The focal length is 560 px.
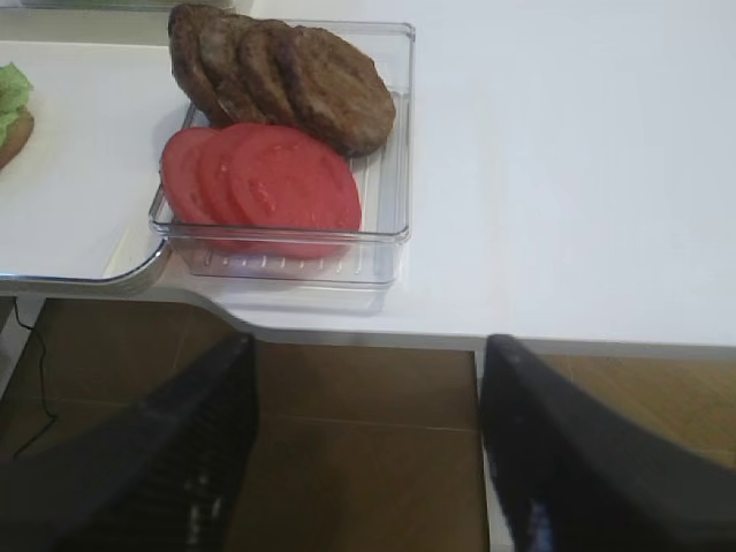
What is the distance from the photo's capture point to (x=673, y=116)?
0.404 metres

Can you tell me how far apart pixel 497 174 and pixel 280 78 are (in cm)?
15.2

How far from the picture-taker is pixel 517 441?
0.112m

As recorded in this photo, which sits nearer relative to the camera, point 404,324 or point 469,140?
point 404,324

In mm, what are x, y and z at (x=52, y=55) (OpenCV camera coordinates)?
(-249, -174, 444)

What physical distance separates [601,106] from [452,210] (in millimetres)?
155

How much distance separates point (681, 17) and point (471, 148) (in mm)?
255

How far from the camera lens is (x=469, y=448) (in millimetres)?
1089

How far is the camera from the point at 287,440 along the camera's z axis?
1.106 meters

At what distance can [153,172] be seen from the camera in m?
0.368

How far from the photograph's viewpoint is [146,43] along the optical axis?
0.450m

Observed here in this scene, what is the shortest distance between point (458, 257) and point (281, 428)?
34.46 inches

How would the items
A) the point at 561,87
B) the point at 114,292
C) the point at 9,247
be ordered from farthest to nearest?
the point at 561,87, the point at 9,247, the point at 114,292

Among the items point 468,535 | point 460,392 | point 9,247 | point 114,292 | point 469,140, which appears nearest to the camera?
point 114,292

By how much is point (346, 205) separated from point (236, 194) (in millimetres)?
72

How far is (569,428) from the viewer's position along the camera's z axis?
8.6cm

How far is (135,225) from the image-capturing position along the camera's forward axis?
0.343m

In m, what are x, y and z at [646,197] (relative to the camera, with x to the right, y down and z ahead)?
(0.178, -0.050, 0.359)

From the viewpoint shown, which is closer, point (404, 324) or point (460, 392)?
point (404, 324)

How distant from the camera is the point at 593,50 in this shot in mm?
451

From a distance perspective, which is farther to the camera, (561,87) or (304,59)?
(561,87)

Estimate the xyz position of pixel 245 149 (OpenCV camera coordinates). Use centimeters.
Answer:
(-6.7, -6.9, 30.6)

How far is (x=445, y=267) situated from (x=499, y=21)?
0.266m
